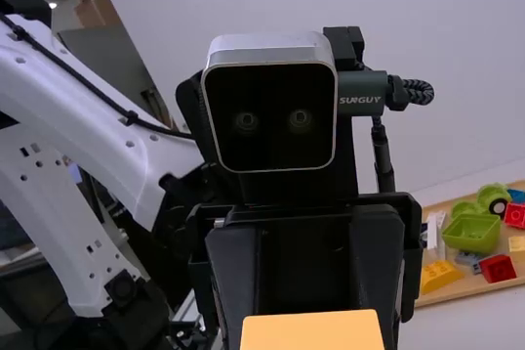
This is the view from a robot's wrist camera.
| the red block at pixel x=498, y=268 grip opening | 3.7 cm |
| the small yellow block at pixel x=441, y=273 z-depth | 52.2 cm |
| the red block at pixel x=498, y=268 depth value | 48.2 cm |
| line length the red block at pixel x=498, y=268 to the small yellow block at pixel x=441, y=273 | 7.2 cm |
